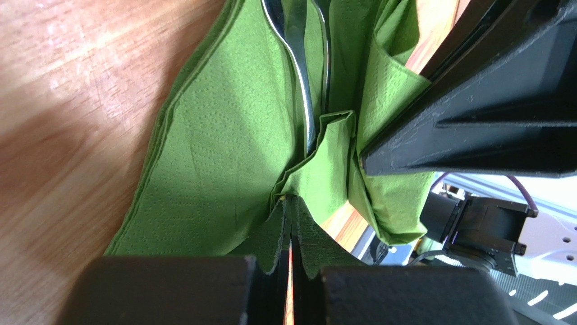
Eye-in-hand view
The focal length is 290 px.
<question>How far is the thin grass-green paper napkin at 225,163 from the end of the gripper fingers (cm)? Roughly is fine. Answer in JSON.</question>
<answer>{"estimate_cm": 5}</answer>
